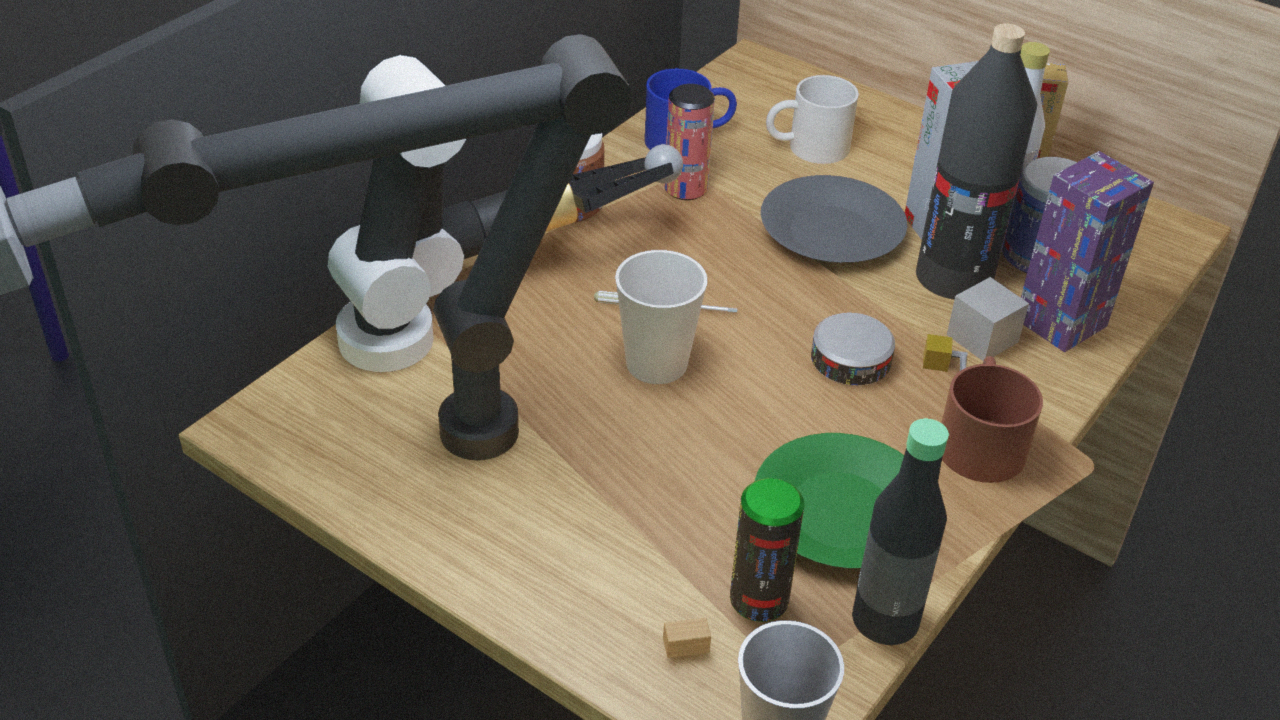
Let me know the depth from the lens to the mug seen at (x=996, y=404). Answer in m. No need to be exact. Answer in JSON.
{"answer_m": 1.5}

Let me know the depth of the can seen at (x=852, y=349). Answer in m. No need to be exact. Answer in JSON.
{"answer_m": 1.5}

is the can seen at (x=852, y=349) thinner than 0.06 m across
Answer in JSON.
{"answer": false}

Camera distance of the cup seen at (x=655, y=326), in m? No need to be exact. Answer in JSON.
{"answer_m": 1.4}

